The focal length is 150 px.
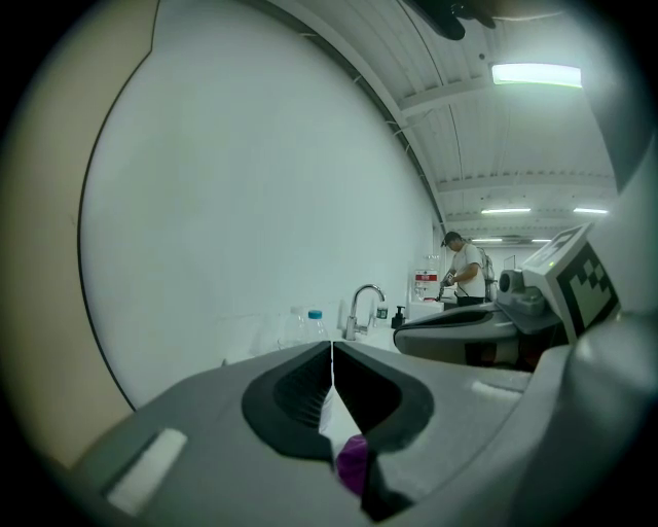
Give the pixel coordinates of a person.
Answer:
[466, 271]

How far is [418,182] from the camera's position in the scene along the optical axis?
2251 millimetres

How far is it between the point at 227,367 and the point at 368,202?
102.8cm

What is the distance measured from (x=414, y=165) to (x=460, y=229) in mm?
3208

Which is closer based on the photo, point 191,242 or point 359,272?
point 191,242

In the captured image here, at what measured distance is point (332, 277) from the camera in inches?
27.03

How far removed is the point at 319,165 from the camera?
0.636 m

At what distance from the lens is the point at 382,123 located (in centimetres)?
130.4

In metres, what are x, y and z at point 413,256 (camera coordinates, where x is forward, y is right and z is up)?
(1.682, 0.972, 0.082)

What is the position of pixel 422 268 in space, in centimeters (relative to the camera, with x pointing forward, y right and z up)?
(143.0, 92.1, -4.3)

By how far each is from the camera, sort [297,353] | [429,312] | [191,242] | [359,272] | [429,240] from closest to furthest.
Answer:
[297,353]
[191,242]
[359,272]
[429,312]
[429,240]

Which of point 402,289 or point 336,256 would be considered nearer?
point 336,256

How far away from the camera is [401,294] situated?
1.348 metres

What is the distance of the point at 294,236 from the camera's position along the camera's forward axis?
0.547 metres

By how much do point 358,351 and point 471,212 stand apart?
17.611 ft

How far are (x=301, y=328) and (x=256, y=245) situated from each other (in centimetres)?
27.9

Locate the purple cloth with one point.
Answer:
(352, 464)

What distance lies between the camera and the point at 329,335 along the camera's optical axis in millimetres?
661

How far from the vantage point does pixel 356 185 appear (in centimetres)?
84.1
